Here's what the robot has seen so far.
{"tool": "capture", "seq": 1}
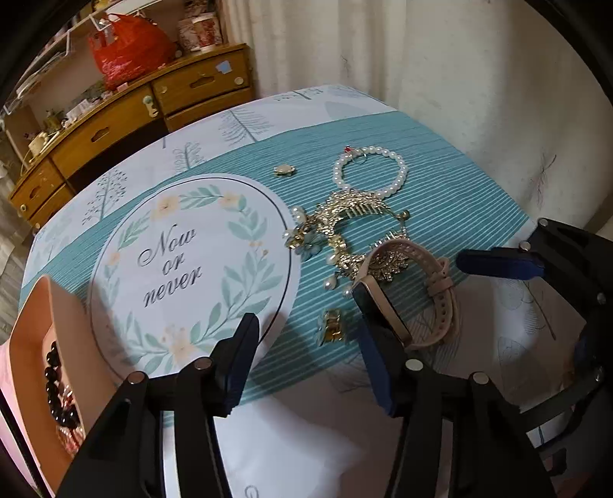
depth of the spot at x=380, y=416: 10.4 centimetres
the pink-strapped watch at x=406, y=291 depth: 14.1 centimetres
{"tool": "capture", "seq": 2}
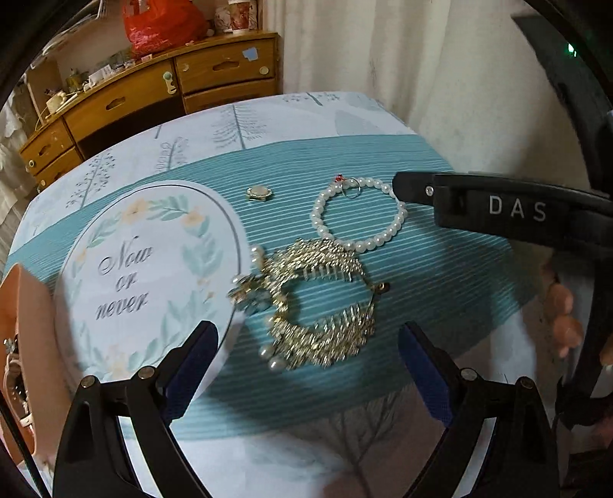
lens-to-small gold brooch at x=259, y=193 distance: 17.4 centimetres
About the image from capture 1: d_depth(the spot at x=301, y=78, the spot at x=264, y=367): 33.8 centimetres
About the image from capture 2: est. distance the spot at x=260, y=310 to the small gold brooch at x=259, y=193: 9.0 centimetres
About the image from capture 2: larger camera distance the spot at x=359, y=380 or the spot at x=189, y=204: the spot at x=189, y=204
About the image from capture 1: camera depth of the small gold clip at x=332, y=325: 12.7 centimetres
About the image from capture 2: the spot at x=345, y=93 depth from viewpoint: 30.6 centimetres
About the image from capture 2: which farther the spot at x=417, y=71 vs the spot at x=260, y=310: the spot at x=417, y=71
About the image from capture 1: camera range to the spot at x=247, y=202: 18.8 centimetres
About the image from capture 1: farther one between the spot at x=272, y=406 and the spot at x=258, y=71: the spot at x=258, y=71
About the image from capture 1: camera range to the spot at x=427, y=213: 17.4 centimetres
